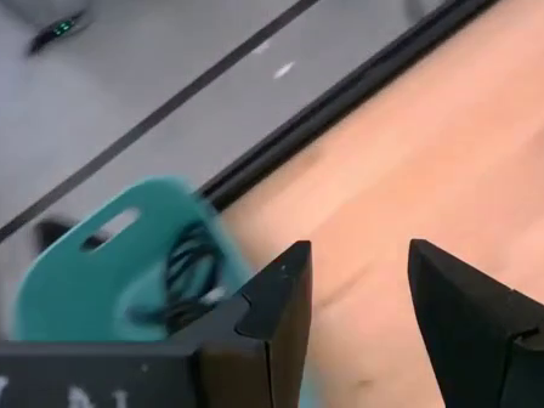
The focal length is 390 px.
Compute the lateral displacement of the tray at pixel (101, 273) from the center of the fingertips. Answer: Left by 177 mm.
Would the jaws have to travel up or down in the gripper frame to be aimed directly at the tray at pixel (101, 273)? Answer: Down.
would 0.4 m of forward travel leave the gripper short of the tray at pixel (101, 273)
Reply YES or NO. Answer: NO.
